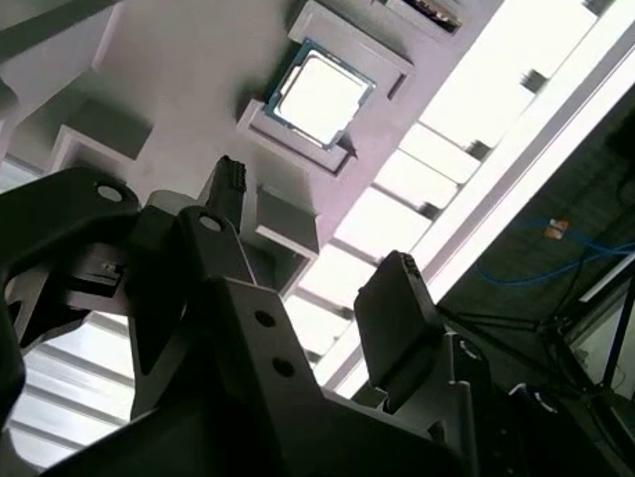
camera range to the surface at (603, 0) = 260 mm.
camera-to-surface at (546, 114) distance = 284 mm.
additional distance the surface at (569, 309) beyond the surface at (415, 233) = 1025 mm.
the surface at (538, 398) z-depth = 112 mm.
